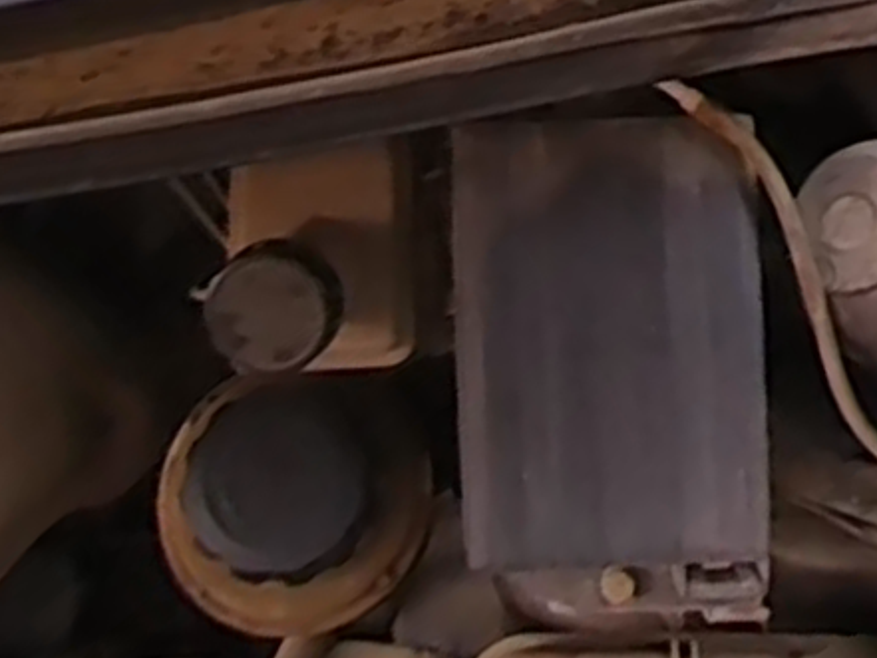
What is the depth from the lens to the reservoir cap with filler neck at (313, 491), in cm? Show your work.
Edge pixels: (156, 507), (435, 507)
Physical size parallel to the image plane ≈ 9.7 cm
Apparent size = 435 − 156 = 279 px
Focal length ≈ 1300 px
Distance = focal length × physical size ÷ apparent size = 1300 × 9.7 ÷ 279 = 45.2 cm
